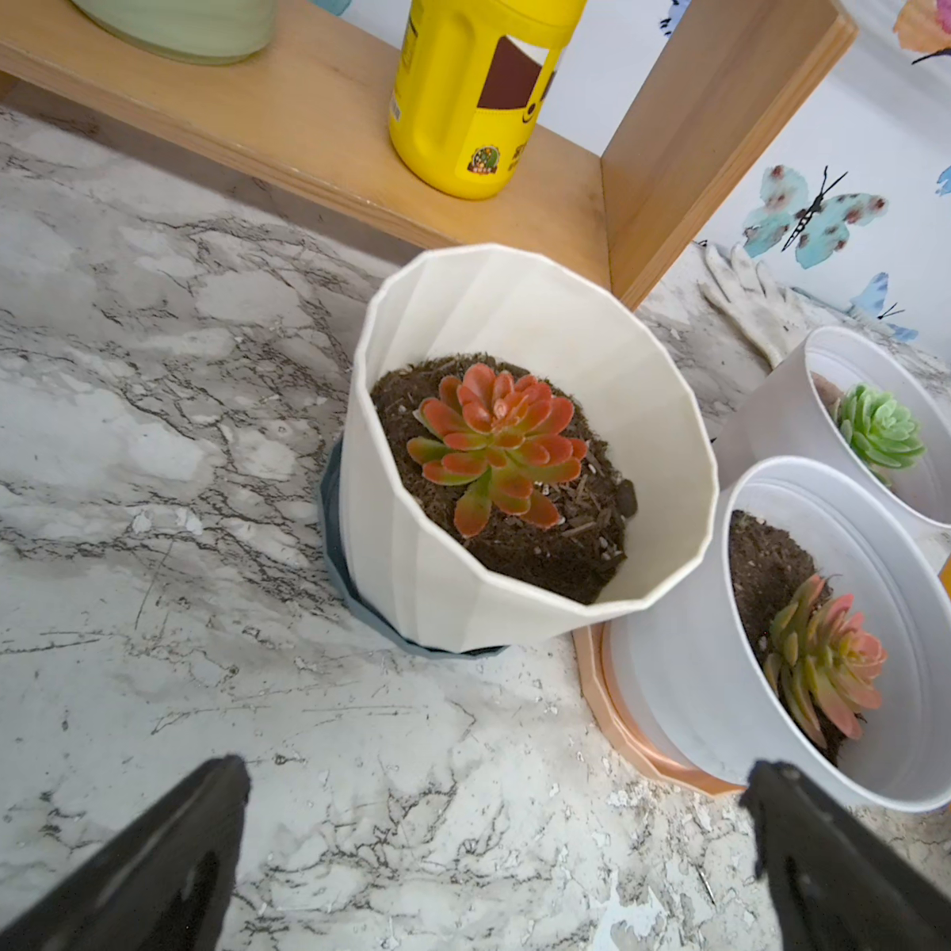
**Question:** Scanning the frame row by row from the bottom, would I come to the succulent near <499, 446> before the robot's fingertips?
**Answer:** no

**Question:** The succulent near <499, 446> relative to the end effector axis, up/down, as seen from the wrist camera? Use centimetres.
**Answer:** up 1.5 centimeters

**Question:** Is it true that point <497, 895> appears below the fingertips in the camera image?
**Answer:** yes

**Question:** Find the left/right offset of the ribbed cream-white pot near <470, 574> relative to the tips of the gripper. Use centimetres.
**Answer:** left 0.7 centimeters

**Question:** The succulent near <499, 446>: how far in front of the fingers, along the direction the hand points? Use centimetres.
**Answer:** ~10.9 centimeters

